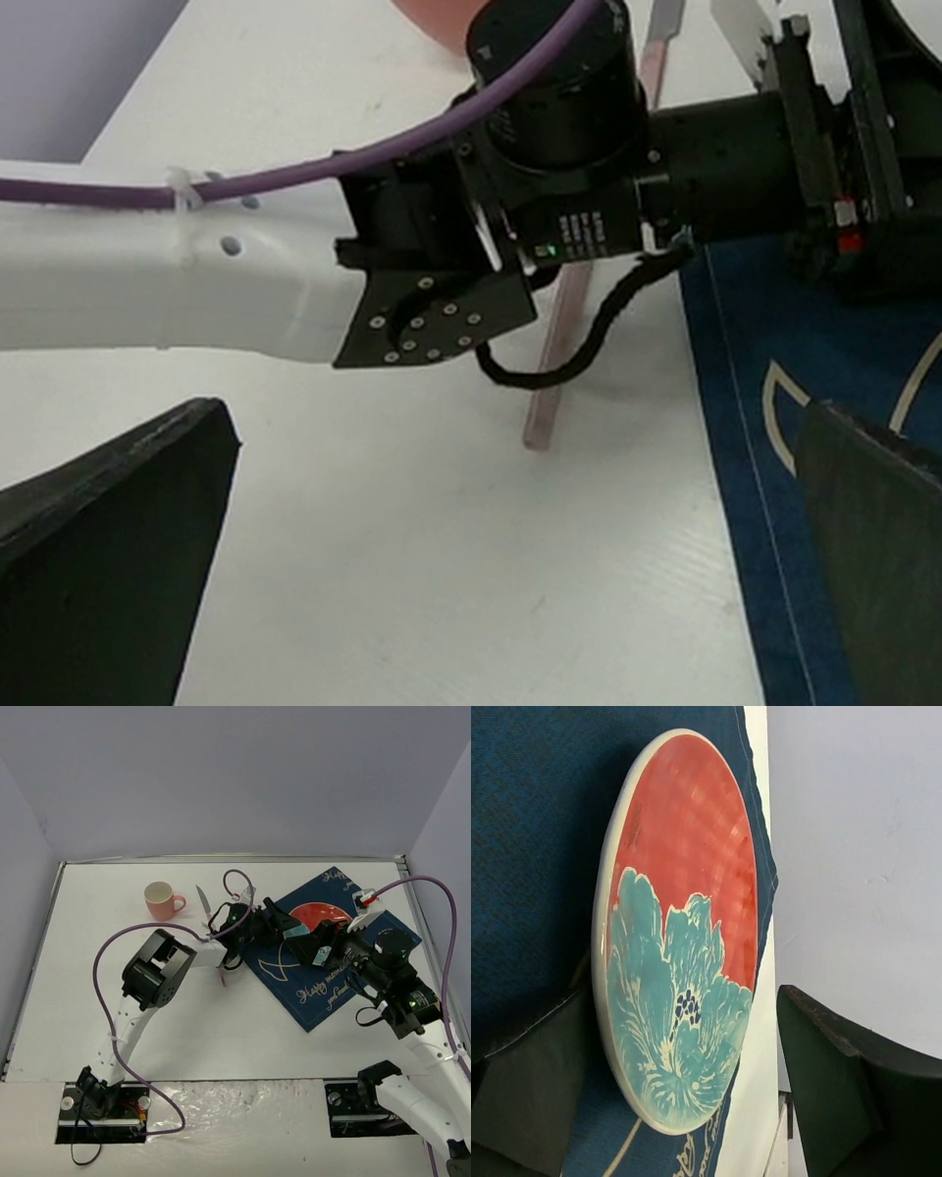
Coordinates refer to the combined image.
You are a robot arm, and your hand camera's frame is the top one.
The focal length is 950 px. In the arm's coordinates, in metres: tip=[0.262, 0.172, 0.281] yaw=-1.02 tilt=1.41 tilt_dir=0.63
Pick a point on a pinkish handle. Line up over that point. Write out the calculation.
Pinkish handle: pixel (556, 353)
Going straight down, the gripper lands at: (829, 669)
Gap right in the image: about -0.111 m
Gap up in the image: about 0.160 m
Image right, in the arm's axes = (cos(yaw), sin(yaw)) = (cos(-1.02), sin(-1.02)) = (0.523, -0.852)
Image up, in the arm's axes = (-sin(yaw), cos(yaw)) = (0.852, 0.523)
Move = gap right * image right + gap up * image up = -0.111 * (0.523, -0.852) + 0.160 * (0.852, 0.523) = (0.078, 0.178) m
New position = tip + move = (0.262, 0.172) + (0.078, 0.178) = (0.340, 0.350) m
Distance to move = sqrt(0.078^2 + 0.178^2) = 0.194 m
Lined up to begin with (within 0.02 m)? 0.194 >= 0.02, so no
